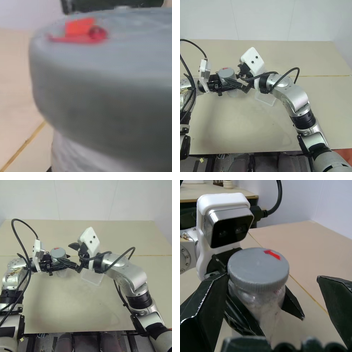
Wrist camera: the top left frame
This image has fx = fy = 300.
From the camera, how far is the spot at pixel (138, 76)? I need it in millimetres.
Roughly 68 mm
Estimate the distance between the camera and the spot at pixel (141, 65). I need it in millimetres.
Roughly 70 mm
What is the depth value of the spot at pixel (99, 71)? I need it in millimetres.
Roughly 69 mm
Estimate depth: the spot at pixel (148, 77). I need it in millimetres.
Roughly 67 mm
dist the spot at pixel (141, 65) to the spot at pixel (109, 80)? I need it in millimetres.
Roughly 9 mm
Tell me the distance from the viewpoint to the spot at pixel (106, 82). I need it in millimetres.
Roughly 67 mm
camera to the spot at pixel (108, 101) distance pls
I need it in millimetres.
Roughly 67 mm
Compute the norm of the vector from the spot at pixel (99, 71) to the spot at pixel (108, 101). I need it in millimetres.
Roughly 7 mm
